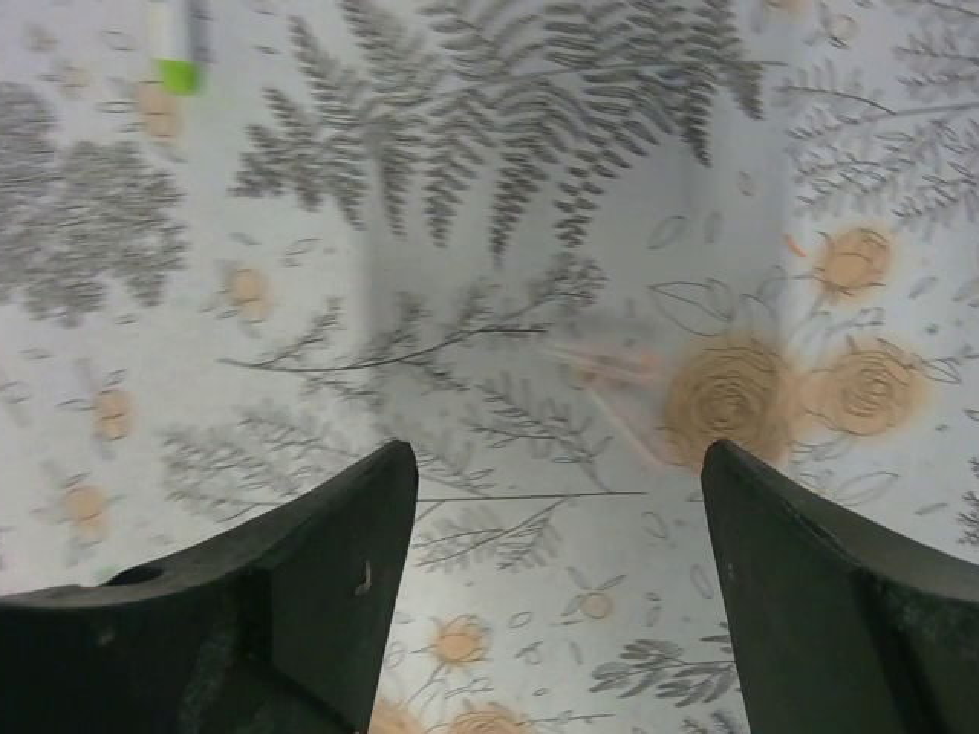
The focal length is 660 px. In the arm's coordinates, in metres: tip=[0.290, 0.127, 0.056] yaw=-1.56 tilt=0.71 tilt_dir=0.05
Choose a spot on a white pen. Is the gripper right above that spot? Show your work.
White pen: pixel (179, 69)
Spot straight below the gripper: (566, 404)
Gap right in the image ≈ -0.110 m
Gap up in the image ≈ 0.098 m
Image right, in the arm's axes = (cos(yaw), sin(yaw)) = (cos(-1.56), sin(-1.56)) = (0.011, -1.000)
Image up, in the arm's axes = (-sin(yaw), cos(yaw)) = (1.000, 0.011)
Move = gap right * image right + gap up * image up = -0.110 * (0.011, -1.000) + 0.098 * (1.000, 0.011) = (0.097, 0.111) m
Goal = tip + move = (0.290, 0.127) + (0.097, 0.111) = (0.387, 0.238) m
Length of the move = sqrt(0.097^2 + 0.111^2) = 0.147 m
Lined up (within 0.02 m)? 0.147 >= 0.02, so no
